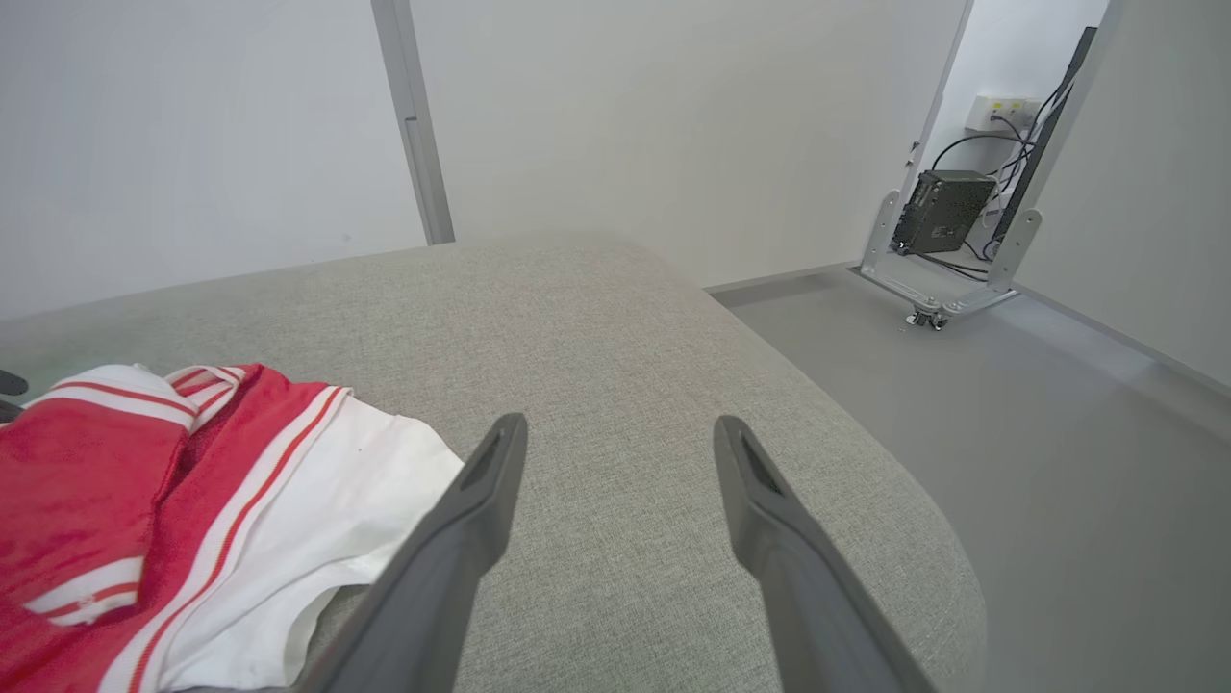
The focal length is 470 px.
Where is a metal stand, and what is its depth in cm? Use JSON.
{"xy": [947, 299], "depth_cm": 106.0}
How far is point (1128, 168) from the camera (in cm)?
72.2
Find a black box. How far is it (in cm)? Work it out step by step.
Position in the image: (937, 206)
Endpoints: (923, 254), (963, 171)
Apparent span = sqrt((963 - 923)^2 + (254 - 171)^2) = 92 px
Physical span ≈ 21.9 cm
Depth = focal length * physical span / apparent span = 470 * 21.9 / 92 = 111.9 cm
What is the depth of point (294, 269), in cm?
41.6
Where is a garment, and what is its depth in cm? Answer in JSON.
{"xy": [143, 500], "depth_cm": 18.3}
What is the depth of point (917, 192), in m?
1.14
